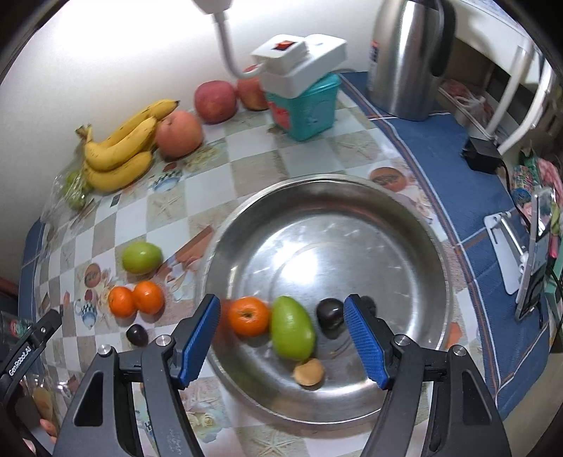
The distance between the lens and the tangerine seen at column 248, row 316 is 171 mm.
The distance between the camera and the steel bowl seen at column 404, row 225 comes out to 188 mm.
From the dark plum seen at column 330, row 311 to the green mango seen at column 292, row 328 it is 35 mm.
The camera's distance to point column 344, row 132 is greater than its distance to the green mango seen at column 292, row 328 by 110 mm.
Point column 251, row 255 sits 215 mm from the camera.
